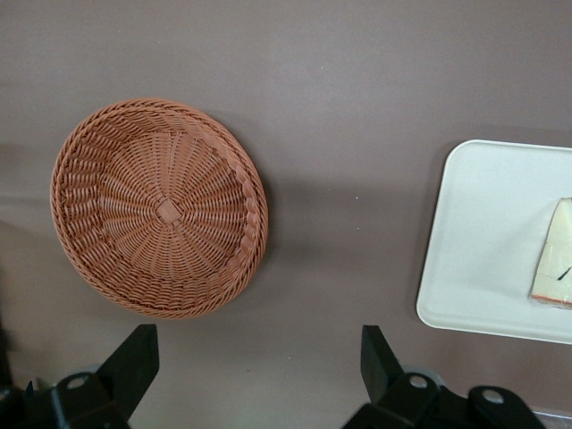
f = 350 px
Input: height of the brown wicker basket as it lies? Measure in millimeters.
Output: 58 mm.
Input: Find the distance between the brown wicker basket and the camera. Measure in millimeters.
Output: 489 mm.
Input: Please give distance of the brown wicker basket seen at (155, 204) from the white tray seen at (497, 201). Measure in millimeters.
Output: 463 mm.
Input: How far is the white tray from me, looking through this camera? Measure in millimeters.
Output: 452 mm.
